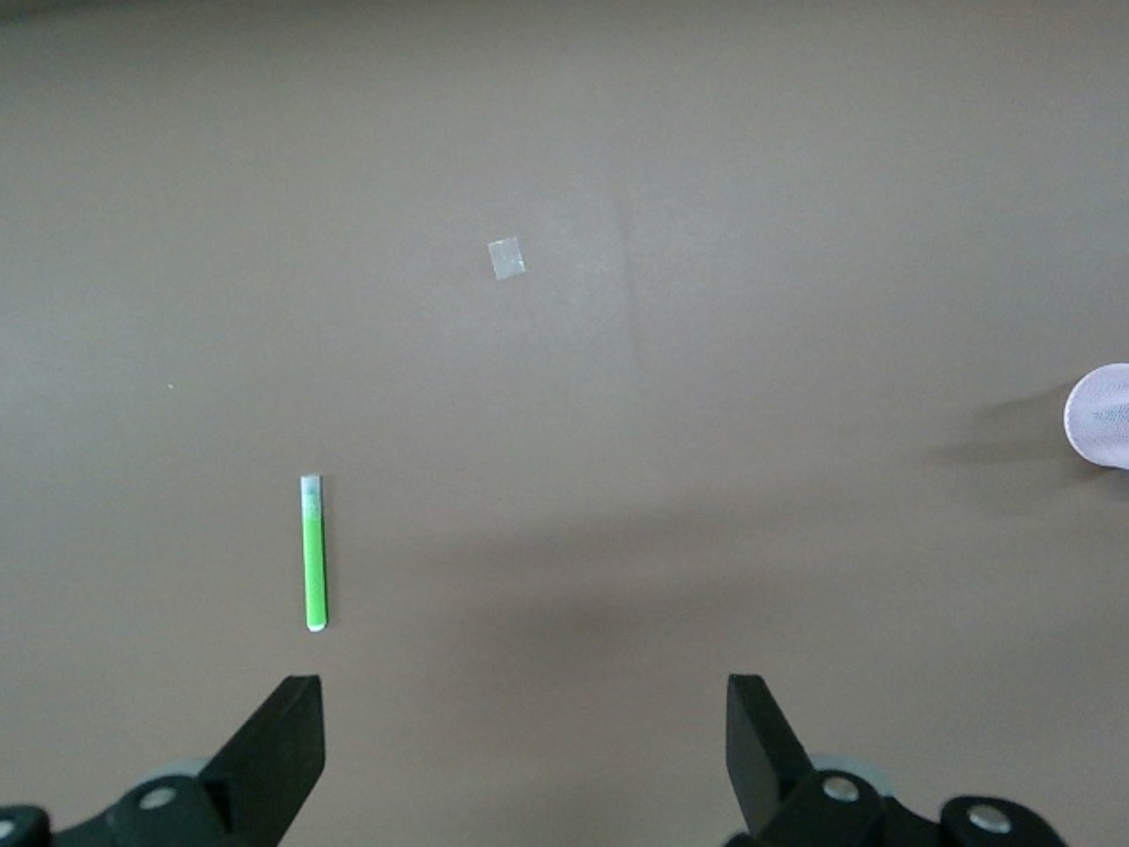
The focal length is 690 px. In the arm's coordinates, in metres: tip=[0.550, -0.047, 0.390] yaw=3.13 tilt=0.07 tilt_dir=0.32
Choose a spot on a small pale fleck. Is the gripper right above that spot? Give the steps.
Small pale fleck: at (507, 260)
Going straight down, the gripper lands at: (588, 454)
Error right in the picture ≈ -0.063 m
Error up in the picture ≈ 0.156 m
Picture right, in the arm's axes = (cos(yaw), sin(yaw)) = (cos(3.13), sin(3.13)) = (-1.000, 0.012)
Picture up, in the arm's axes = (-sin(yaw), cos(yaw)) = (-0.012, -1.000)
Move = error right * picture right + error up * picture up = -0.063 * (-1.000, 0.012) + 0.156 * (-0.012, -1.000) = (0.061, -0.157) m
Goal = tip + move = (0.550, -0.047) + (0.061, -0.157) = (0.611, -0.204) m
Distance to move = sqrt(0.061^2 + (-0.157)^2) = 0.168 m
Lined up (within 0.02 m)? 0.168 >= 0.02, so no
